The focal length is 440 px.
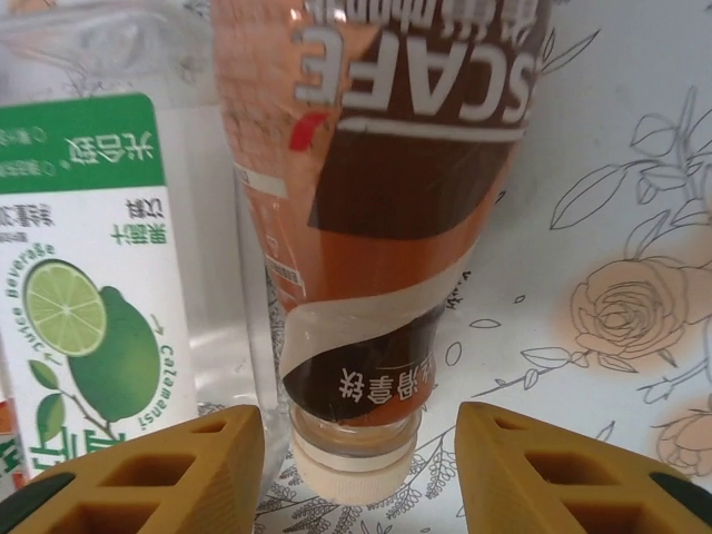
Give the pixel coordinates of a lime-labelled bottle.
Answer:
(85, 280)

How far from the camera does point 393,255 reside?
7.2 centimetres

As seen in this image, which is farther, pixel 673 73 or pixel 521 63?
pixel 673 73

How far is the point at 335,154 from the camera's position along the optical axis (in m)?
0.06

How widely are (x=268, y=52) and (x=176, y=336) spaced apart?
0.06 metres

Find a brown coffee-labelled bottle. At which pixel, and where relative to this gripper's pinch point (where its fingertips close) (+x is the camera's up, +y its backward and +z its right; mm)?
(378, 223), offset (41, 25, 3)

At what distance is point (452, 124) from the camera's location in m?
0.06

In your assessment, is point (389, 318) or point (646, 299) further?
point (646, 299)

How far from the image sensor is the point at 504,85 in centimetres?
6.1

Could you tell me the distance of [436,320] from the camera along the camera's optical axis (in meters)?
0.09

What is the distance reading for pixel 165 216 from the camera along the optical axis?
0.09 meters

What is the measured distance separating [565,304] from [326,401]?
0.07 metres

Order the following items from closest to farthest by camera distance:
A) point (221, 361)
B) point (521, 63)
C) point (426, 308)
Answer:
point (521, 63) → point (426, 308) → point (221, 361)

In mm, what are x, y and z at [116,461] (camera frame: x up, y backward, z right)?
(-30, -67, -37)

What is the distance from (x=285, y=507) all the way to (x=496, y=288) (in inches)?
4.09

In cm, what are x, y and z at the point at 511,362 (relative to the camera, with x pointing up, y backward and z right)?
(-2.6, -11.9, 4.2)

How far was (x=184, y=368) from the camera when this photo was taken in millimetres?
96

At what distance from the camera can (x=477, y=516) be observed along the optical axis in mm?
80

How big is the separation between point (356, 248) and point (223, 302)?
78 mm
